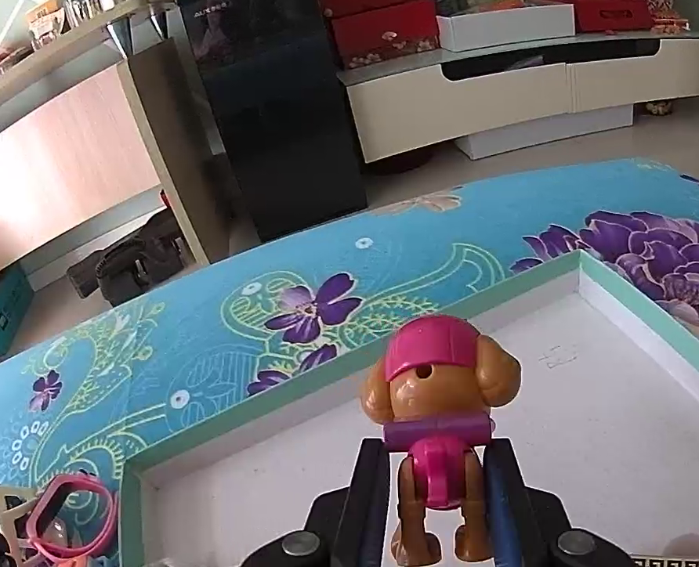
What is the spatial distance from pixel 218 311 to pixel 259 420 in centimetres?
12.9

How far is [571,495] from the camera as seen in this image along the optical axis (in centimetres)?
17.7

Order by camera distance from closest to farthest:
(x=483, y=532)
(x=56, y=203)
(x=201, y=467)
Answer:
(x=483, y=532) < (x=201, y=467) < (x=56, y=203)

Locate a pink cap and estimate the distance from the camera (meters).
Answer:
(432, 345), 0.135 meters

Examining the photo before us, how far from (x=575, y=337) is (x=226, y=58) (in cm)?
107.0

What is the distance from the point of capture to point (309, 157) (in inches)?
48.37

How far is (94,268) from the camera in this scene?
4.009ft

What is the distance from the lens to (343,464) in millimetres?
226

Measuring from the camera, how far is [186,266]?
1309 millimetres

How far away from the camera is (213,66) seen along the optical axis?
1.044 meters

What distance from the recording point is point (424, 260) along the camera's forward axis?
33.2 cm

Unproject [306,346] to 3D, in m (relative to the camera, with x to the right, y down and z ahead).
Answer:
(-0.027, 0.039, 0.300)

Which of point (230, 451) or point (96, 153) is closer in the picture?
point (230, 451)

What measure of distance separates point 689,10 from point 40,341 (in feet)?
8.801

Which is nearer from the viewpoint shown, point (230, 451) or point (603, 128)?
point (230, 451)

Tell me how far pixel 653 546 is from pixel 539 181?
0.307 meters

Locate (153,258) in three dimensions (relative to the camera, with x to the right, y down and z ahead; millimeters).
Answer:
(-479, -69, 1106)

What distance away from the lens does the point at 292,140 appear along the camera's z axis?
3.924ft
